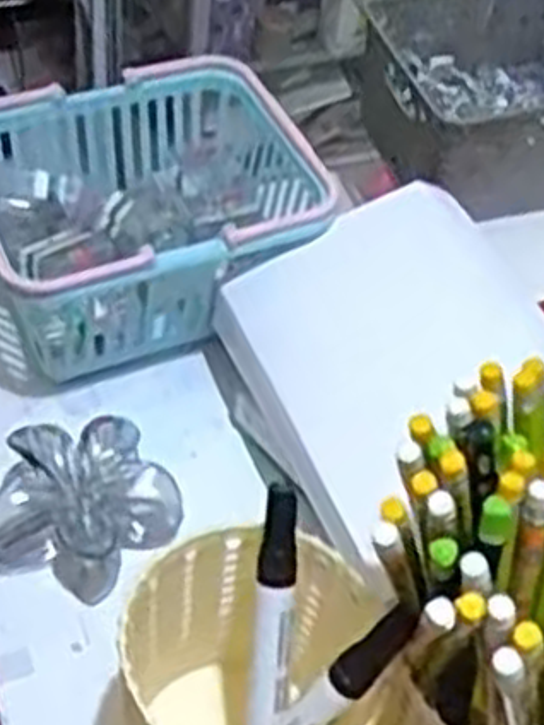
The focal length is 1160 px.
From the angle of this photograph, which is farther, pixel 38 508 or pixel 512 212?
pixel 512 212

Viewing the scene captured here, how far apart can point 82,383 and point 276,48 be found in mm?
1139

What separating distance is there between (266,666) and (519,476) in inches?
4.77

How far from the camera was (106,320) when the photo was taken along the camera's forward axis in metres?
0.53

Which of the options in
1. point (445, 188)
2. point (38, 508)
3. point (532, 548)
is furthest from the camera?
point (445, 188)

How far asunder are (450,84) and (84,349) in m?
0.24

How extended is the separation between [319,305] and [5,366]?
152 mm

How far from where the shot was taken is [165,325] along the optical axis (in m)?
0.54

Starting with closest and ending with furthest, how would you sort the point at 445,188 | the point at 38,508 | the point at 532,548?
the point at 532,548 < the point at 38,508 < the point at 445,188

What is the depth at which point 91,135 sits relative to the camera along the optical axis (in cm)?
57.9

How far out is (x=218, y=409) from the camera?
532 millimetres

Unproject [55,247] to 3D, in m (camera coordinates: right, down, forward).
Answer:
(-0.100, -0.054, 0.538)

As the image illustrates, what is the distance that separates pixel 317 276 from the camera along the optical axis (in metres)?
0.54

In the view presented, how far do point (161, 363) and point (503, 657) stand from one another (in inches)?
11.61

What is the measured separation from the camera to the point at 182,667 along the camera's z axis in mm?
461

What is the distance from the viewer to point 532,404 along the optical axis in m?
0.35

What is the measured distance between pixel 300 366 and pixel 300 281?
2.00 inches

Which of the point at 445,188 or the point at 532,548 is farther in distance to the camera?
the point at 445,188

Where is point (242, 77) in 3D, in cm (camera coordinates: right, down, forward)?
(-1.5, -14.4, 58.0)

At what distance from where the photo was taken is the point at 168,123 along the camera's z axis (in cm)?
59.1

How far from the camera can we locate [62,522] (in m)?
0.48

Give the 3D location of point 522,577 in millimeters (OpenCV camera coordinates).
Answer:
(71, 61, 336)
